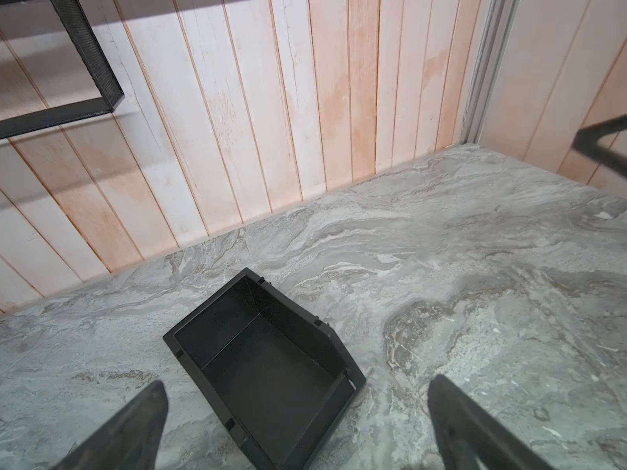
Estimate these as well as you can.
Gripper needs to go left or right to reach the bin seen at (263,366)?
Left!
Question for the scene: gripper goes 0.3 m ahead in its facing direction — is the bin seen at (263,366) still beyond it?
nope
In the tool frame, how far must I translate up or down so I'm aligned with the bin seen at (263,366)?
Down by 0.186 m
